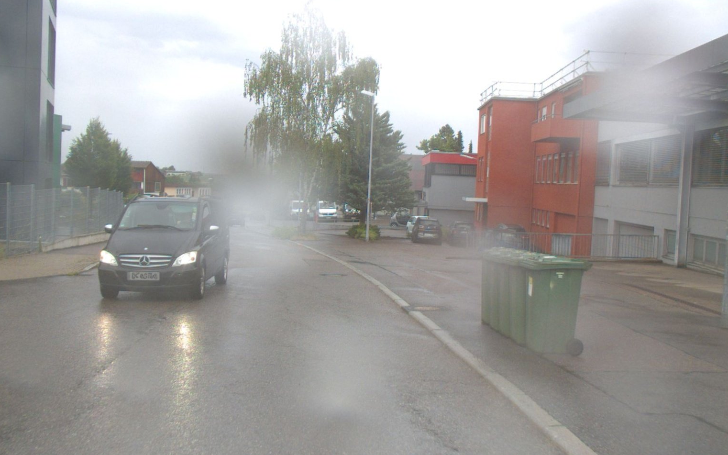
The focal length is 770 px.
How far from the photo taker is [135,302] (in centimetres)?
1364

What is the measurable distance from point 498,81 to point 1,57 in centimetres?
3130

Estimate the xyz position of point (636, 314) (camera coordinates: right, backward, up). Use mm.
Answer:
(4440, -12757, -1353)

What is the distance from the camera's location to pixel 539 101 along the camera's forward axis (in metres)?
52.5

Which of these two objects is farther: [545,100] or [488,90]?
[488,90]

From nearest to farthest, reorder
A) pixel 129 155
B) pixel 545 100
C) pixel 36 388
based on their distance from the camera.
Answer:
1. pixel 36 388
2. pixel 545 100
3. pixel 129 155

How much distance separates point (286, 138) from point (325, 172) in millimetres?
4890

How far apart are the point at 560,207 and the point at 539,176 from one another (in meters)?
8.08

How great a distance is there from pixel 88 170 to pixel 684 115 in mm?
50332

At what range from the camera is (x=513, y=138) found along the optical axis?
52.9m

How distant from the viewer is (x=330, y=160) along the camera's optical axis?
50377mm

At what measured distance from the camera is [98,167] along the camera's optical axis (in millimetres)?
64327

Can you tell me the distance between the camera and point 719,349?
9505 mm

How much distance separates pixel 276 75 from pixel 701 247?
94.1ft

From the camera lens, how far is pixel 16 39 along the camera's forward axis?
3581 cm

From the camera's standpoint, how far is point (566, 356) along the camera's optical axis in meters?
8.83

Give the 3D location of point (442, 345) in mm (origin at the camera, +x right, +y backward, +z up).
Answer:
(978, -9649, -1394)

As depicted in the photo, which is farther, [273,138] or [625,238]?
[273,138]

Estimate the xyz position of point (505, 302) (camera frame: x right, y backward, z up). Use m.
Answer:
(1.90, -10.49, -0.96)

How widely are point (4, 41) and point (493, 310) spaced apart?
106 feet

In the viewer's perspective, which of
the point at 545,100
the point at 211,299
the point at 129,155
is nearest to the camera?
the point at 211,299

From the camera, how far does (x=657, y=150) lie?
104 ft

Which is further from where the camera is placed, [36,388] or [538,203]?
[538,203]
